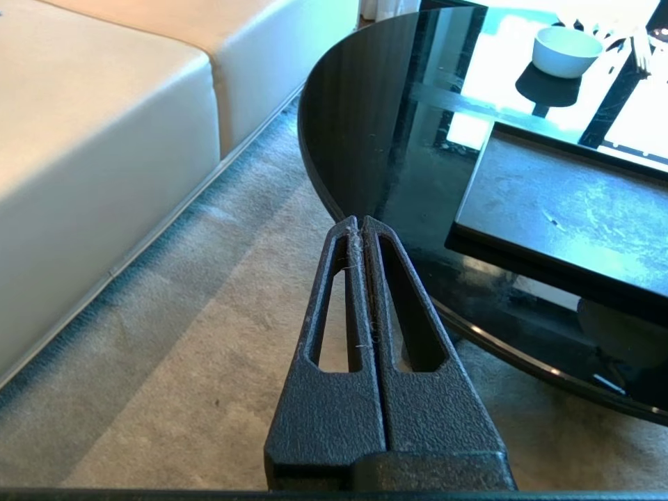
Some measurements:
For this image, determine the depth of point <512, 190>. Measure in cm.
58.2 centimeters
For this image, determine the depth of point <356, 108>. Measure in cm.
69.8 centimeters
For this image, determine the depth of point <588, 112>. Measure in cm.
75.1 centimeters
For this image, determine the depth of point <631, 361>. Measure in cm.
43.0 centimeters
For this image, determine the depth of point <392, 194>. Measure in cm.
56.9 centimeters
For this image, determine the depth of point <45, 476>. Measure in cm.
70.5 centimeters
